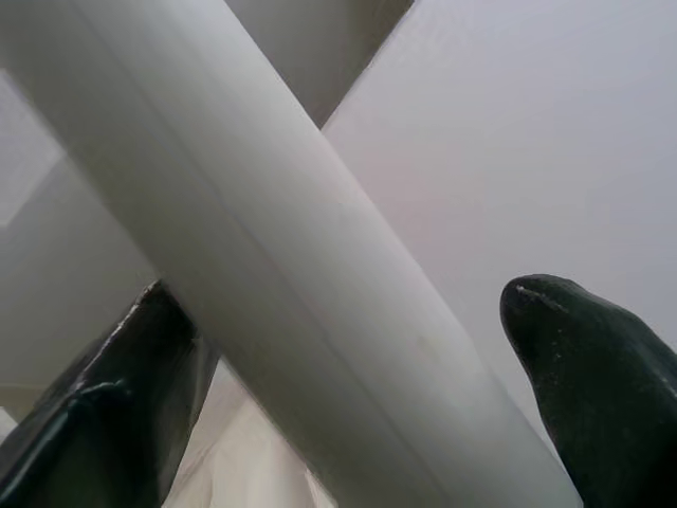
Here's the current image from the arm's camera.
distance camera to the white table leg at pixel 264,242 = 6.0 centimeters.
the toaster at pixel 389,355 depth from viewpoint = No toaster in this image.
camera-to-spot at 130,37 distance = 6.0 centimeters.
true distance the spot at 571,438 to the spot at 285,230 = 6.1 centimeters.
